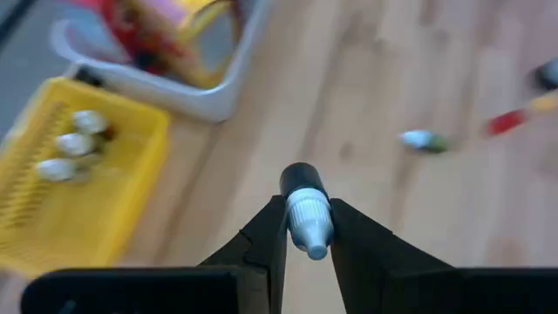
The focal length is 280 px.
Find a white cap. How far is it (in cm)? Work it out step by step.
Pixel: (310, 226)
Opposite edges: (307, 187), (313, 259)
Size in pixels = √((313 − 307)² + (259 − 187)²) = 72 px
Physical size ≈ 2.5 cm
Depth = focal length × physical size ÷ size in pixels = 280 × 2.5 ÷ 72 = 9.7 cm
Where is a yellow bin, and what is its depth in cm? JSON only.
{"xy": [68, 221], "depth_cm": 26.7}
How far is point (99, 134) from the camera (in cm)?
27.4
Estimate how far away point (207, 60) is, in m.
0.224
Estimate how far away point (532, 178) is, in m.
0.315
